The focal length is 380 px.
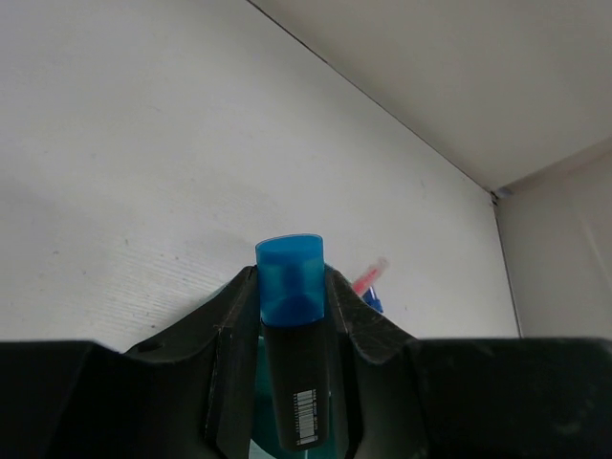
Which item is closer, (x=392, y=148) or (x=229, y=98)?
(x=229, y=98)

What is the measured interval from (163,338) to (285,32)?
597 millimetres

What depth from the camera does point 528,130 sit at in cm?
71.2

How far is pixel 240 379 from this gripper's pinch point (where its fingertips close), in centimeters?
6.2

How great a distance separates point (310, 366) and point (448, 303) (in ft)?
1.579

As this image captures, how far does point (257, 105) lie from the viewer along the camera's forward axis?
0.473 meters

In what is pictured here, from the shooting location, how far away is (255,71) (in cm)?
49.6

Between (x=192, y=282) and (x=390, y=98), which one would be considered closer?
(x=192, y=282)

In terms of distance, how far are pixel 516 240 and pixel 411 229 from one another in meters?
0.401

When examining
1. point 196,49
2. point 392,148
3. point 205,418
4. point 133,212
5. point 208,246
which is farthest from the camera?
point 392,148

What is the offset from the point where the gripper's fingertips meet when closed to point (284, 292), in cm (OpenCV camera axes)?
(-0.3, 0.5, -1.2)

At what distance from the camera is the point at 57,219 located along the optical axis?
0.925ft

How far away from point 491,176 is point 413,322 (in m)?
0.492

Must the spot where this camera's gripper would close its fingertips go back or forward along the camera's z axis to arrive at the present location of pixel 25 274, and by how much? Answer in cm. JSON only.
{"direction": "forward", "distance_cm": 10.7}

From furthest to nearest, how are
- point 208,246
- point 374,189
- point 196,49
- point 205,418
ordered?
point 374,189, point 196,49, point 208,246, point 205,418

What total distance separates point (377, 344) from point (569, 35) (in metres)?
0.690

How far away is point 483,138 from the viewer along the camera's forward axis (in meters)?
0.741

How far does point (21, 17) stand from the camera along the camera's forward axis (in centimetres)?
32.4

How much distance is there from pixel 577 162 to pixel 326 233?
2.162ft

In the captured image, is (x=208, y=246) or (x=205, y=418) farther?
(x=208, y=246)

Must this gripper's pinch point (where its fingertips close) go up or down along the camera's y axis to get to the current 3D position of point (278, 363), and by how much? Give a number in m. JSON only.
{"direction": "down", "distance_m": 0.036}

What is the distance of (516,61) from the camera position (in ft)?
1.959

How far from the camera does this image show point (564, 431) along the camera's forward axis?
0.095 ft

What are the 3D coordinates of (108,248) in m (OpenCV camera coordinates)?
(-0.160, 0.011, 0.297)

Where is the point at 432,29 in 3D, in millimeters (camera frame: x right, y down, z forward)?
(190, -316, 569)

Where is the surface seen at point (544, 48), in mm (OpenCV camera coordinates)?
(366, -290, 574)

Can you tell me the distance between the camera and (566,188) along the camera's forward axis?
807mm
